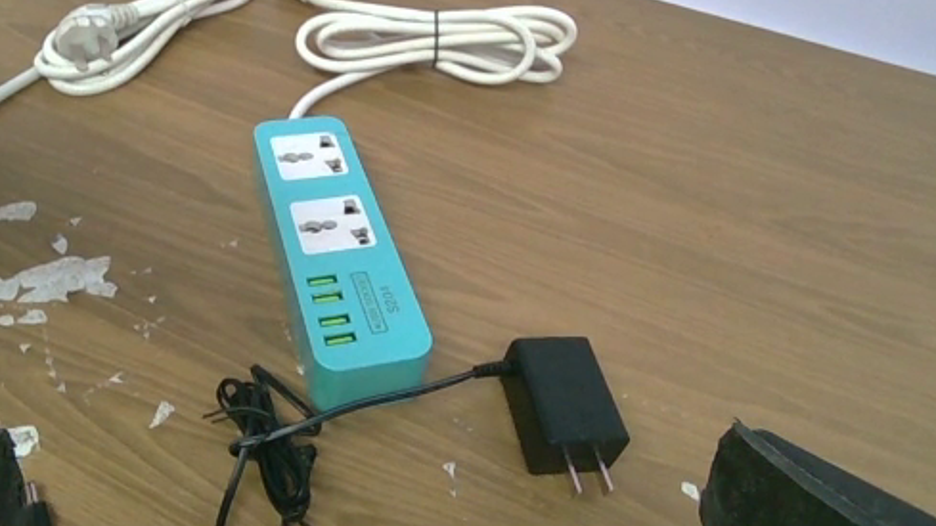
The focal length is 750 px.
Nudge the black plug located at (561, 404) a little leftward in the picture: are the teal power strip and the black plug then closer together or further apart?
closer together

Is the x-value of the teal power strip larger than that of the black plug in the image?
no

